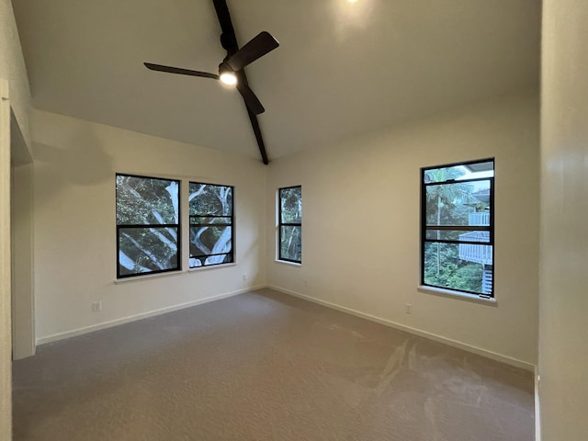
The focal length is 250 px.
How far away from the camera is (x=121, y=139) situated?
3.59 m

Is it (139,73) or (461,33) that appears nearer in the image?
(461,33)

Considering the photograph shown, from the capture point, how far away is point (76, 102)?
3.07 m

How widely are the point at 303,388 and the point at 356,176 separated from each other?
2.90m

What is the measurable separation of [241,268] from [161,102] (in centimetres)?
319

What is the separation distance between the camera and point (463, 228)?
296 cm

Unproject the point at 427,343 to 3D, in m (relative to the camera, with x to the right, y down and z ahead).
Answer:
(1.65, 1.51, 3.04)

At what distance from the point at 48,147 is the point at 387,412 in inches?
182

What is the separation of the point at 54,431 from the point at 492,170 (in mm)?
4592

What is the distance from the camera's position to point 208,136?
13.9 feet

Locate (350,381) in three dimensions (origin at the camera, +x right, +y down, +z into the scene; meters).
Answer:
(0.53, 1.52, 2.32)

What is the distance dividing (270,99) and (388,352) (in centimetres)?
377

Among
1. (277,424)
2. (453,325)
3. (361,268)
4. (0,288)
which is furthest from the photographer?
(361,268)

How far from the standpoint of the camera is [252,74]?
3.47 meters

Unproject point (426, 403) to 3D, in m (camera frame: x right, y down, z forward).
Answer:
(1.11, 1.53, 2.05)

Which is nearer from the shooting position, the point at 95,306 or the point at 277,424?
the point at 277,424

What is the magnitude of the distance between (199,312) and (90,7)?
3.91 meters

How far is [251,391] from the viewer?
2180 millimetres

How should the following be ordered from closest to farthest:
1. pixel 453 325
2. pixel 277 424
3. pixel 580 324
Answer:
pixel 580 324, pixel 277 424, pixel 453 325

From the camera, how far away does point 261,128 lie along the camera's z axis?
14.7 ft

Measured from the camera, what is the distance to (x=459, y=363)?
8.60 ft

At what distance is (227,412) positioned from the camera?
6.38 feet

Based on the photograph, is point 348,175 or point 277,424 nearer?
point 277,424
